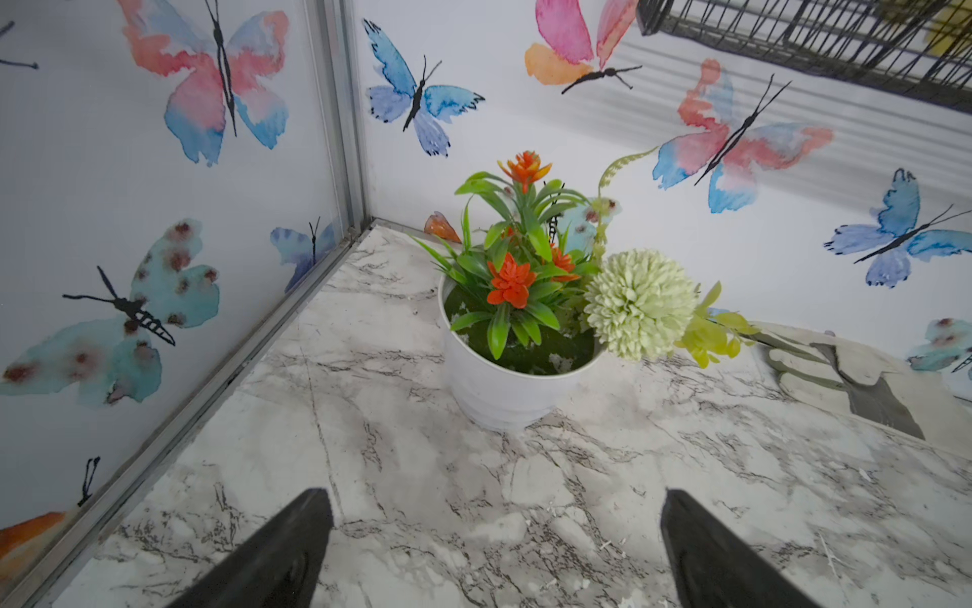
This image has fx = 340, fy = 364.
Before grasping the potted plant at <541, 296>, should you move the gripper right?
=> Yes.
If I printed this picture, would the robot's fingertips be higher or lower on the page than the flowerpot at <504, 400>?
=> Lower.
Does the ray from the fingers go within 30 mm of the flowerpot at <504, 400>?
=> No.
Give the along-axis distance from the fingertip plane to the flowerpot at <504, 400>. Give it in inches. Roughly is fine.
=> 5 in.
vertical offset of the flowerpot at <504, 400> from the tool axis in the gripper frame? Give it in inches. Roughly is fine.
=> Down by 3 in.
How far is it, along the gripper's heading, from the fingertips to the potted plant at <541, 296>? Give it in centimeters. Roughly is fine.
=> 13 cm.
